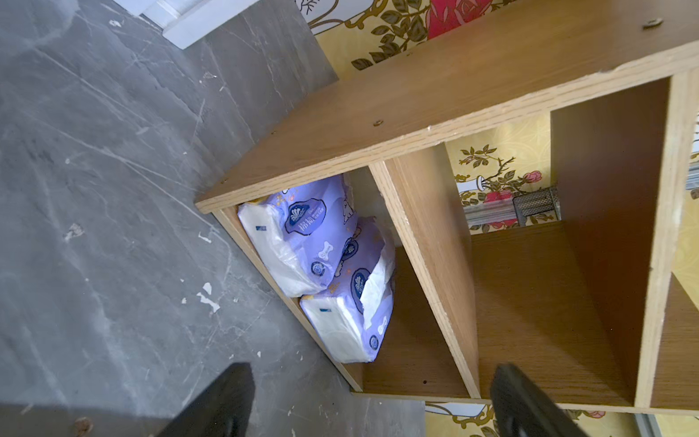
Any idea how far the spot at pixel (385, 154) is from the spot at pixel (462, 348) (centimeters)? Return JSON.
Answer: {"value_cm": 21.5}
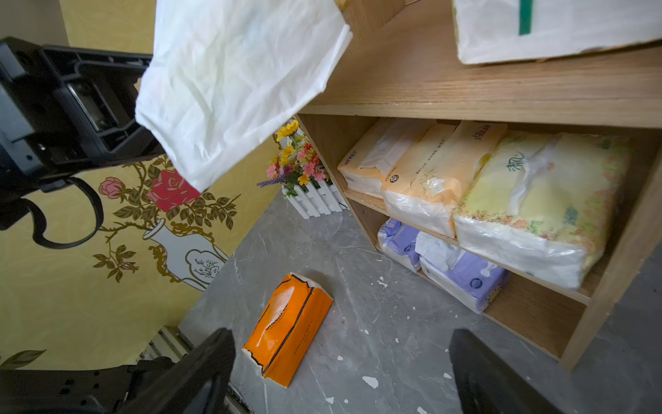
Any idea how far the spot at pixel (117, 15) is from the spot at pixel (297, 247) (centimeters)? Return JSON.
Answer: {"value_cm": 68.0}
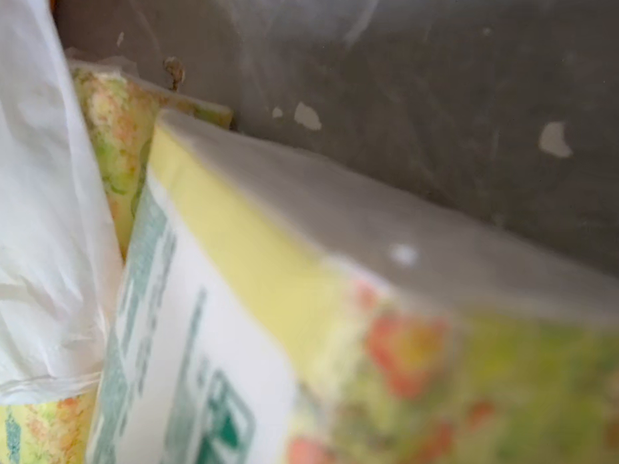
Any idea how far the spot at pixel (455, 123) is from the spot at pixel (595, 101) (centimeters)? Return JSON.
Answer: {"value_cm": 2.3}
